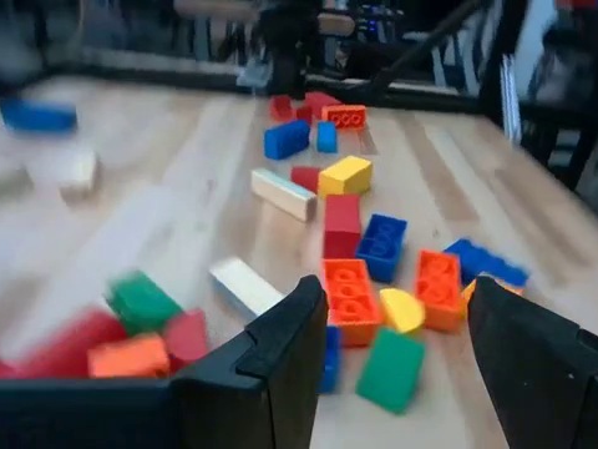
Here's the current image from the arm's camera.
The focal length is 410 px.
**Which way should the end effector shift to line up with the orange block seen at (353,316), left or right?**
left

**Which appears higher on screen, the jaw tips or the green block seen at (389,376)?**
the jaw tips

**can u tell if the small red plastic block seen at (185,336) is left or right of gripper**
left

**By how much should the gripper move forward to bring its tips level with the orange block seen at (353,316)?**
approx. 10.5 cm

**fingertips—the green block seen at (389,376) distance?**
approx. 12.2 cm

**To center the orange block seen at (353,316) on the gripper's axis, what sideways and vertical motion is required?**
left by 1.4 cm, then down by 7.2 cm

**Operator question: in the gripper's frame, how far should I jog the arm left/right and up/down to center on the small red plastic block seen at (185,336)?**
left by 9.5 cm, then down by 6.1 cm

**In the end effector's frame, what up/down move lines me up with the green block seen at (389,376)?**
down by 9.3 cm

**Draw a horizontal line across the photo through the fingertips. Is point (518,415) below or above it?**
below

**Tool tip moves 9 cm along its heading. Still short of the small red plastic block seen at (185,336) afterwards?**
no

